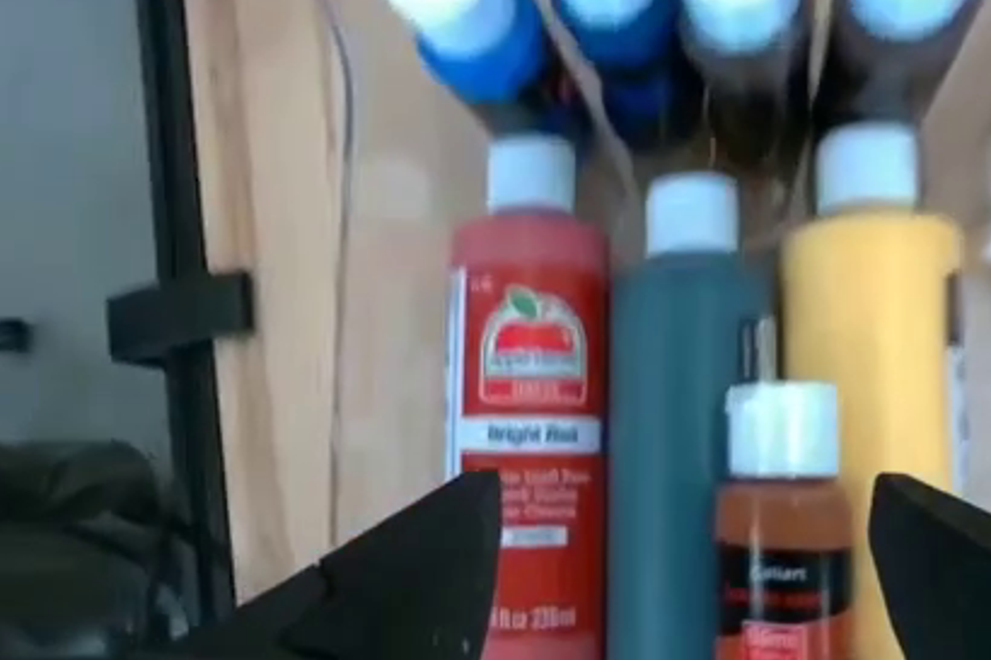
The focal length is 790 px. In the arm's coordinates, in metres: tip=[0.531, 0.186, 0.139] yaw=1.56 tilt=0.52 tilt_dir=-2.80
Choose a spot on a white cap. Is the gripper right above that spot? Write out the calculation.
White cap: at (784, 412)
Spot straight below the gripper: (722, 490)
Error right in the picture ≈ 0.015 m
Error up in the picture ≈ 0.018 m
Picture right, in the arm's axes = (cos(yaw), sin(yaw)) = (cos(1.56), sin(1.56)) = (0.011, 1.000)
Picture up, in the arm's axes = (-sin(yaw), cos(yaw)) = (-1.000, 0.011)
Move = error right × picture right + error up × picture up = 0.015 × (0.011, 1.000) + 0.018 × (-1.000, 0.011) = (-0.018, 0.015) m
New position = tip + move = (0.531, 0.186) + (-0.018, 0.015) = (0.513, 0.201) m
Length of the move = √((-0.018)² + 0.015²) = 0.023 m
Lined up (within 0.02 m)? 0.023 ≥ 0.02, so no
